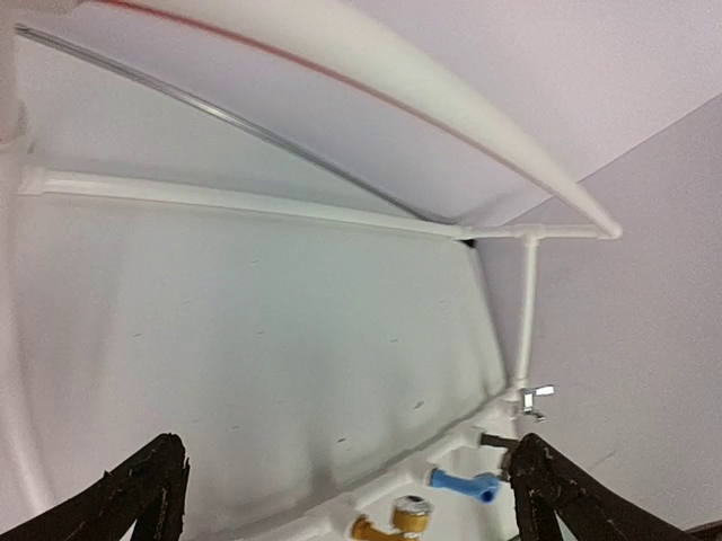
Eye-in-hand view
Query: Would a person facing the camera need to reach to their right to get the blue faucet near [482, 487]?
Result: No.
Query: To move the blue faucet near [482, 487] toward the middle of the image, do I slide it right or left?
Result: Left.
